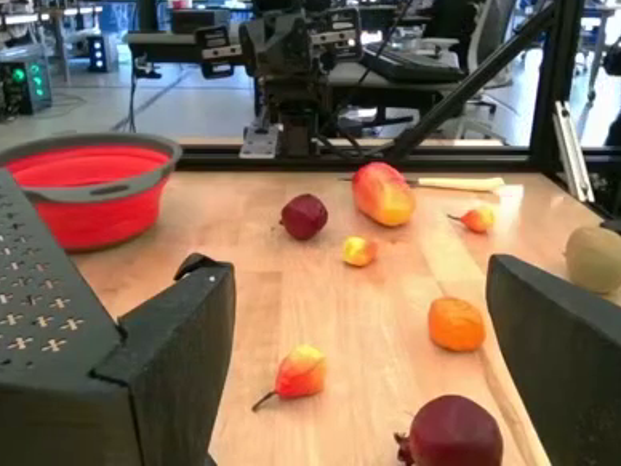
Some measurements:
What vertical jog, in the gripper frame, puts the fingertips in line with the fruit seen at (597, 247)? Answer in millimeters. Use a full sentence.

The TCP, moving up or down in the gripper's own frame to center on the fruit seen at (597, 247), needs to go 153 mm down.

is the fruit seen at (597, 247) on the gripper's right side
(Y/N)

Y

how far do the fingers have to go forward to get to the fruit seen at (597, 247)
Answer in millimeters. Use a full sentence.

To be level with the fruit seen at (597, 247), the gripper must still advance 312 mm.

